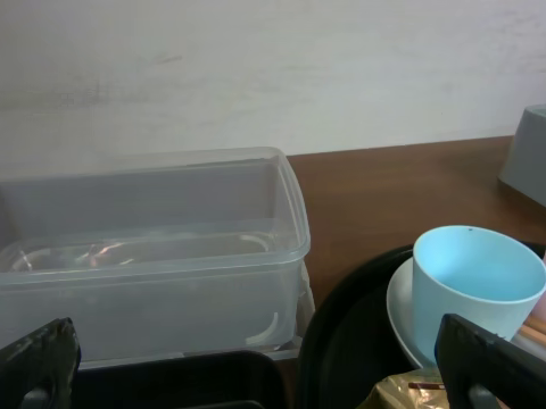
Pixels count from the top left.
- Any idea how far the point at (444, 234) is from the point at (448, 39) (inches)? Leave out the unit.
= 17.9
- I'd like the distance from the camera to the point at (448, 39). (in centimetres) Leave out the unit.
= 59.0
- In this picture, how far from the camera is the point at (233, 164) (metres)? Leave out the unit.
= 0.386
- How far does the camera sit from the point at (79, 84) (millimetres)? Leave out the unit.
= 529
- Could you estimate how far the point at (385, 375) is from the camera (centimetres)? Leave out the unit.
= 27.5
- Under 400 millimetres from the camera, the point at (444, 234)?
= yes
